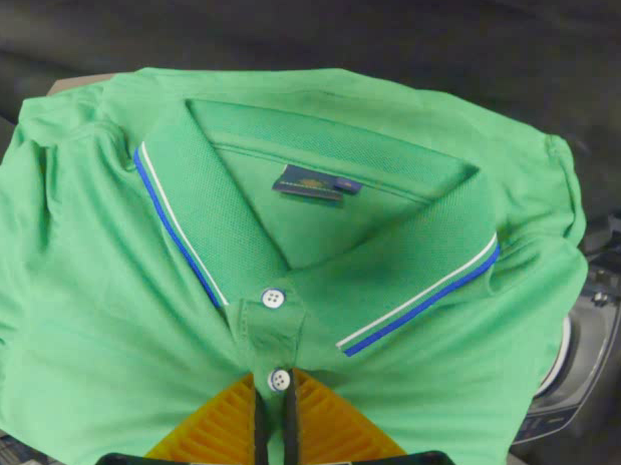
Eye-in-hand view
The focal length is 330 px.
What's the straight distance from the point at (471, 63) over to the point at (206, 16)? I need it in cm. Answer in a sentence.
The distance separating the point at (471, 63) and the point at (206, 16) is roughly 45.7 cm.
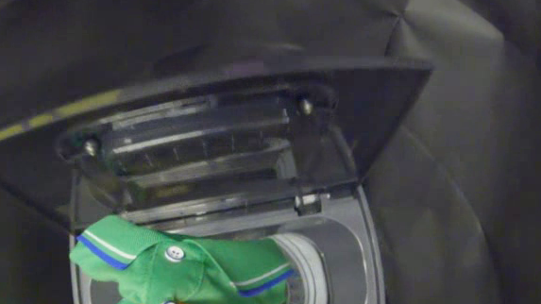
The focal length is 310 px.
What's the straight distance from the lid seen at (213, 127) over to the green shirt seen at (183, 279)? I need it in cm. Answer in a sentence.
The distance separating the lid seen at (213, 127) and the green shirt seen at (183, 279) is roughly 11.9 cm.
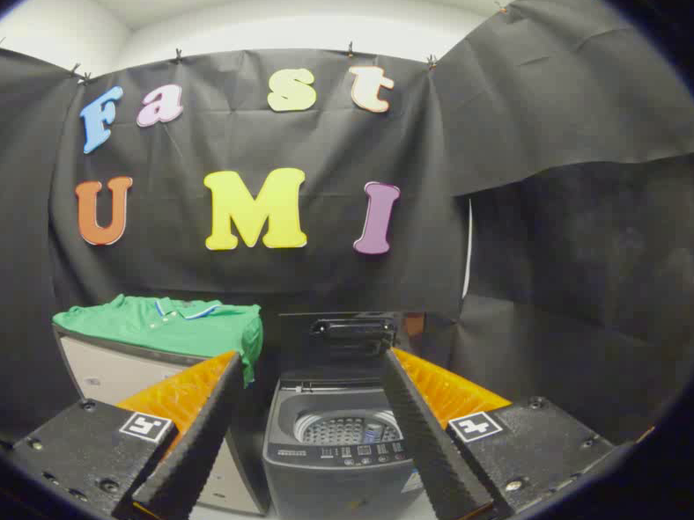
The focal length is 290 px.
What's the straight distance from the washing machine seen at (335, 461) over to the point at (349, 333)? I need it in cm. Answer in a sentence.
The distance separating the washing machine seen at (335, 461) and the point at (349, 333) is roughly 36.3 cm.
